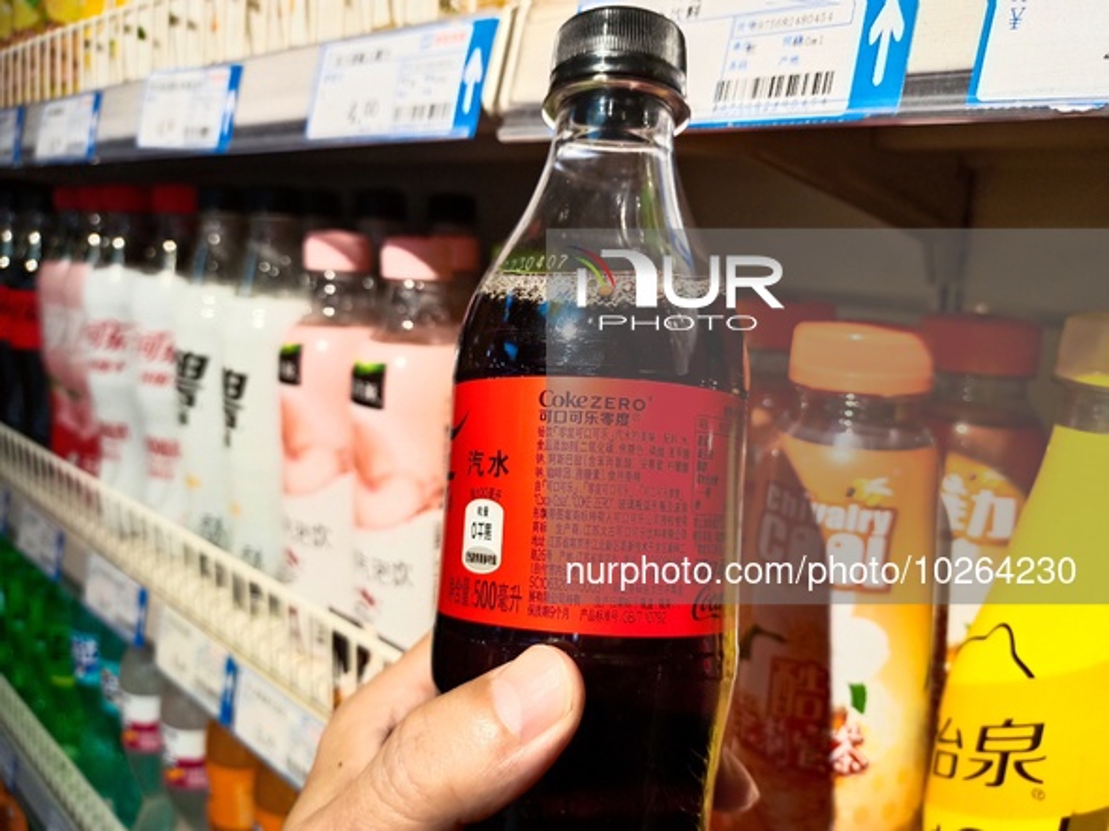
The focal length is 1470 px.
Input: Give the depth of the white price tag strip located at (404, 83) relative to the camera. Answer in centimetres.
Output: 50.1 cm
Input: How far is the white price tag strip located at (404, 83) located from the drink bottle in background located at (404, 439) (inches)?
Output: 5.1 in
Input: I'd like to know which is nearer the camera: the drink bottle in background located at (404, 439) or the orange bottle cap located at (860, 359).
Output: The orange bottle cap
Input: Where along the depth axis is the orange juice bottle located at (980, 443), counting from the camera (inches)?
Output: 17.3 in
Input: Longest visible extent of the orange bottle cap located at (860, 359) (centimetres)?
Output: 4.1 cm
